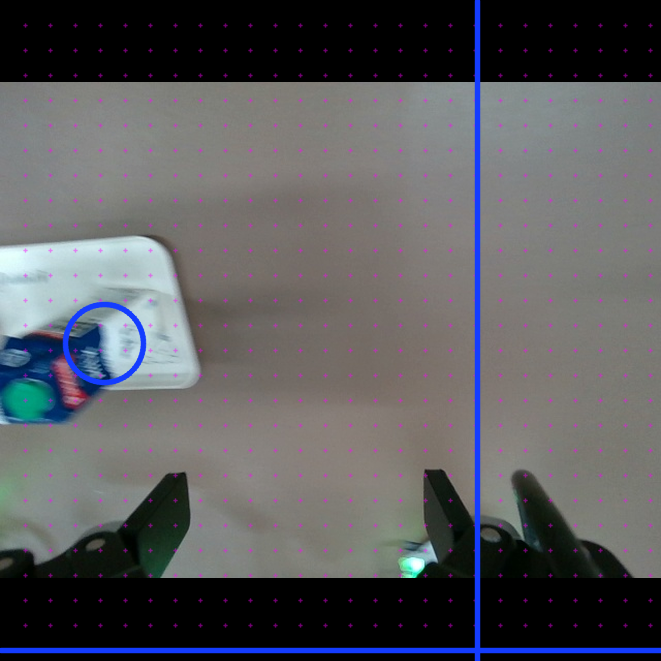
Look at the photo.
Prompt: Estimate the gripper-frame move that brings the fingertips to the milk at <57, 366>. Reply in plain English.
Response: 9.8 inches to the left, 0.1 inches up and 8.5 inches forward to reach the milk at <57, 366>.

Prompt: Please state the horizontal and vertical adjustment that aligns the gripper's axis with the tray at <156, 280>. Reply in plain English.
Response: Roughly 8.5 inches to the left and 3.4 inches up.

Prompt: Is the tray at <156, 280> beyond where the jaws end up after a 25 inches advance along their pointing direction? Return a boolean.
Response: false

